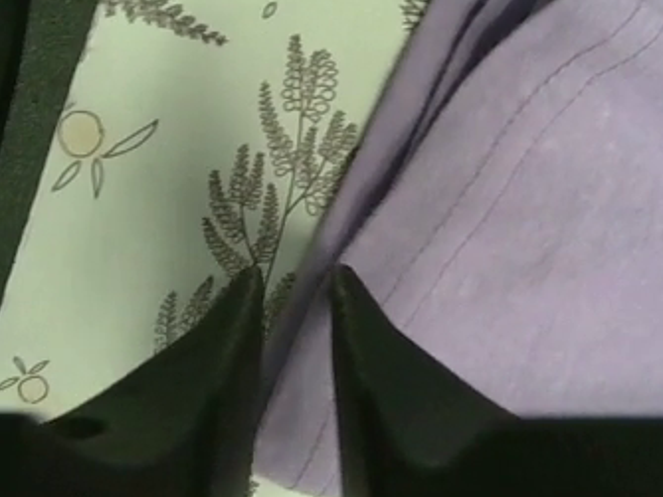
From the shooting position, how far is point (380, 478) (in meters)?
0.067

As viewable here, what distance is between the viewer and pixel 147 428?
0.076m

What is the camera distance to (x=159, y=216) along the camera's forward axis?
0.146m

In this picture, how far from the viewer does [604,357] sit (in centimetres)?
17.0

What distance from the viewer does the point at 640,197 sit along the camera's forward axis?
15.8cm

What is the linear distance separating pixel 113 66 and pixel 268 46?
0.091 feet

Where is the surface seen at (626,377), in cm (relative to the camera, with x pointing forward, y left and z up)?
(17.2, -6.3, -2.7)

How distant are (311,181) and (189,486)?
0.090 m

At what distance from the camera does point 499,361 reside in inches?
6.50

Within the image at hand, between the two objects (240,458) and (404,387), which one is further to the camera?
(240,458)

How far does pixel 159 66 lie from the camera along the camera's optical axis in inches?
5.36

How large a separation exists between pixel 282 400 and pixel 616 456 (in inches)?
5.01

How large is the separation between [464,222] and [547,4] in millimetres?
43

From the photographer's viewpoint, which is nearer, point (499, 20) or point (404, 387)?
point (404, 387)

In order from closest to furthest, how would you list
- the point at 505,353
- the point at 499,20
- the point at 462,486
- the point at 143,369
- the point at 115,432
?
the point at 462,486, the point at 115,432, the point at 143,369, the point at 499,20, the point at 505,353

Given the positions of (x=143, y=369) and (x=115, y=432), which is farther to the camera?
(x=143, y=369)

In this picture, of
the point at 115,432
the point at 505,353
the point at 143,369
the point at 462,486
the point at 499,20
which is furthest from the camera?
the point at 505,353

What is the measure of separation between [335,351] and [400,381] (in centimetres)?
4.9

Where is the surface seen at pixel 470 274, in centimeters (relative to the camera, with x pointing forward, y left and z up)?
(15.7, -2.7, -0.5)

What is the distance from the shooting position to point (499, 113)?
5.74 inches

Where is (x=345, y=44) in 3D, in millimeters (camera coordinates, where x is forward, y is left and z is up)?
(141, -3, 38)

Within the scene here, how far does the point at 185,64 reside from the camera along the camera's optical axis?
13.7 centimetres
